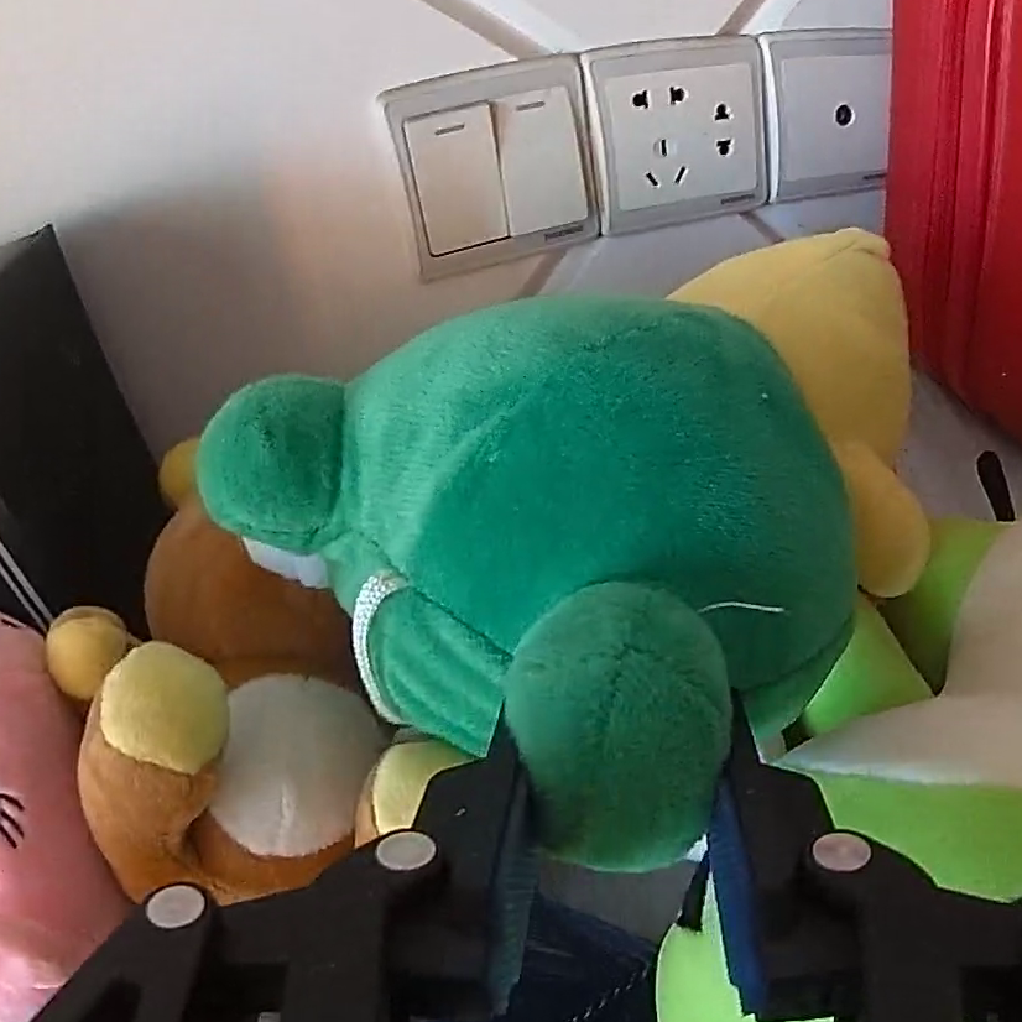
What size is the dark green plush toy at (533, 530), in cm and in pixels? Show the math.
True span ≈ 10.4 cm
Opposite edges: (383, 716), (713, 308)
Apparent span = √((713 − 383)² + (716 − 308)²) = 525 px
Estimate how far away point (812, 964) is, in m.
0.068
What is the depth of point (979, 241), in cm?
26.5
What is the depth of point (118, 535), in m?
0.241
